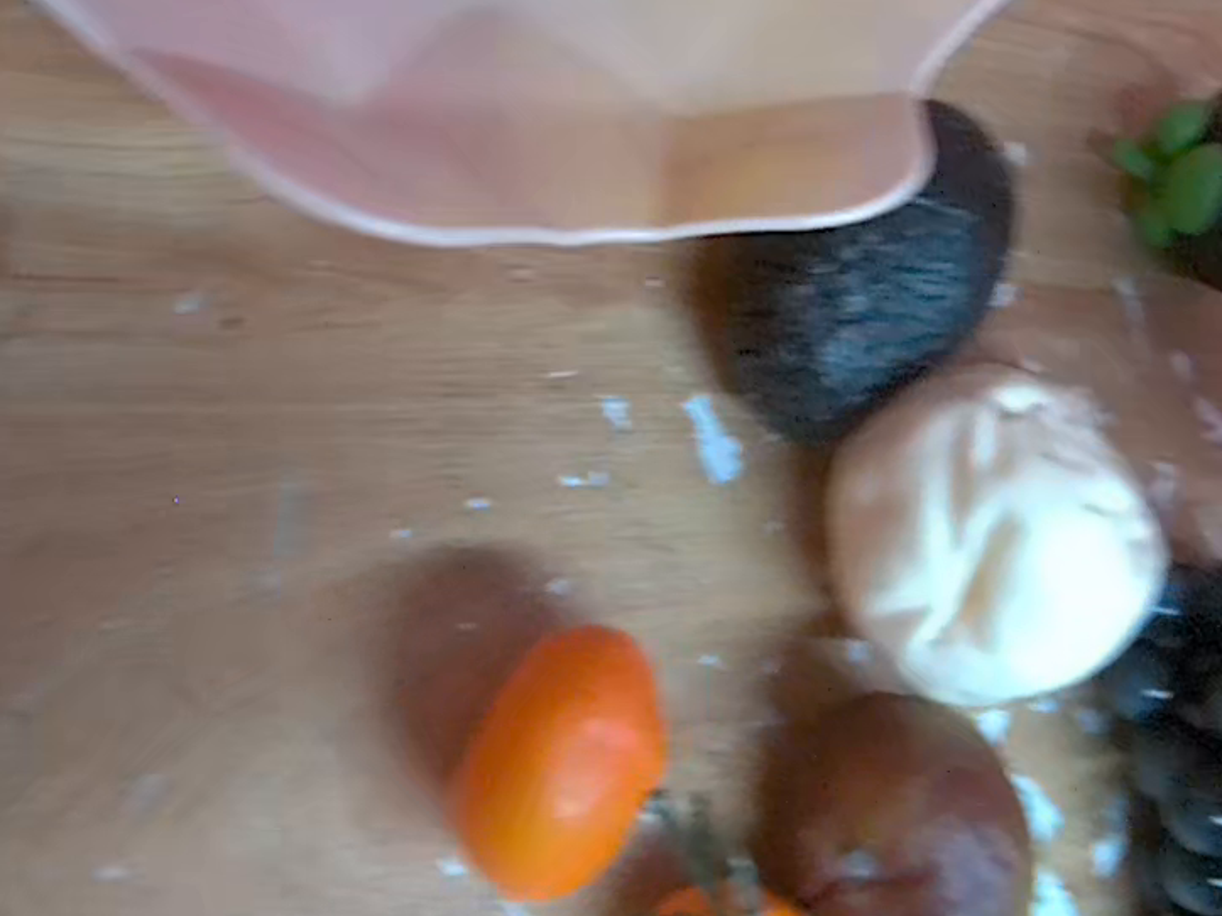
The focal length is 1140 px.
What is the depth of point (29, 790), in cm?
18.0
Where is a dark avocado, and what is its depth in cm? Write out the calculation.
Pixel: (866, 301)
Opposite edges: (727, 378), (1011, 184)
Span in pixels = √((1011 - 727)² + (378 - 184)²) = 344 px
Actual span ≈ 7.3 cm
Depth = focal length · actual span / span in pixels = 1140 · 7.3 / 344 = 24.2 cm
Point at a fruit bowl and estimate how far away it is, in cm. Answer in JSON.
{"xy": [494, 61], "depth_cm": 24.0}
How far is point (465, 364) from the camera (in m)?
0.23
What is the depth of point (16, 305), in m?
0.20
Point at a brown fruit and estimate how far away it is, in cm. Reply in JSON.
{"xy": [888, 800], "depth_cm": 20.9}
